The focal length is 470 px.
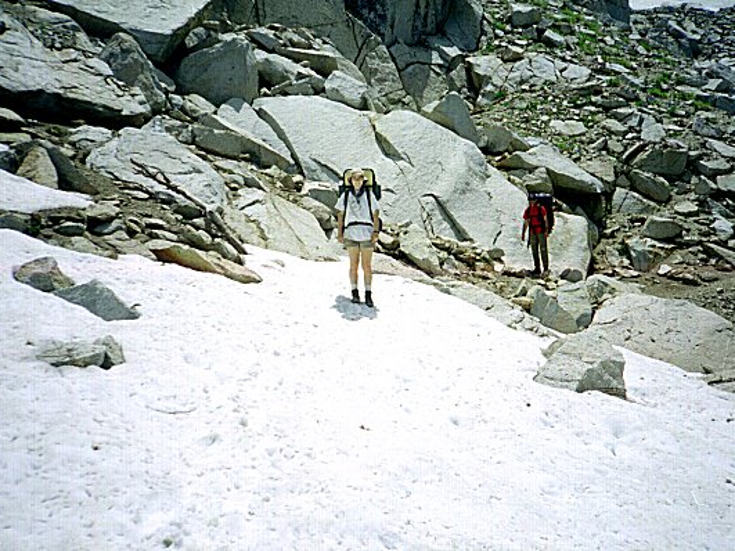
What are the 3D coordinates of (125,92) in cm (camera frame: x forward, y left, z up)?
(1413, 722, 548)

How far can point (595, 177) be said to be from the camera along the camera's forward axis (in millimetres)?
22428

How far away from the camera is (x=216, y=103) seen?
58.9ft

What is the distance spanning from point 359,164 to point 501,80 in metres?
18.3

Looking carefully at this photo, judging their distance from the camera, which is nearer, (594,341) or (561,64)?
(594,341)

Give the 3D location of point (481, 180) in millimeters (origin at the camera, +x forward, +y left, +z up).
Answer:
(18847, -4585, 3827)

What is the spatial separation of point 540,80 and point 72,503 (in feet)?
107

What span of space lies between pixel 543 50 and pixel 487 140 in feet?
49.9

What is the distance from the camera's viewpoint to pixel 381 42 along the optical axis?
1133 inches

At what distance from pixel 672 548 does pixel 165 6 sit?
21.8m

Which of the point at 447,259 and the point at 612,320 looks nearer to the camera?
the point at 612,320

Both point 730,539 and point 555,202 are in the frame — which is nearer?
point 730,539

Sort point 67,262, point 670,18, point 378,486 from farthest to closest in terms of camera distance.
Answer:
1. point 670,18
2. point 67,262
3. point 378,486

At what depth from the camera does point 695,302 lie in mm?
16001

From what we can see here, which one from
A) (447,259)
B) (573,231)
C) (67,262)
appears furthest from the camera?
(573,231)

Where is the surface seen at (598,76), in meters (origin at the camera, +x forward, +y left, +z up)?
(29.97, -14.90, 12.80)

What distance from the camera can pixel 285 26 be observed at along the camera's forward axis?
24.8 m

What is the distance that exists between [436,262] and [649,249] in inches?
449

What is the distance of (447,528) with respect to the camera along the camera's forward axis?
4.21 m

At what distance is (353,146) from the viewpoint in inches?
698

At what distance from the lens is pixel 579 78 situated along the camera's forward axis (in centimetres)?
2940

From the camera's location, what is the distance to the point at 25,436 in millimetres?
3917

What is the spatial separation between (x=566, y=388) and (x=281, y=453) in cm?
492
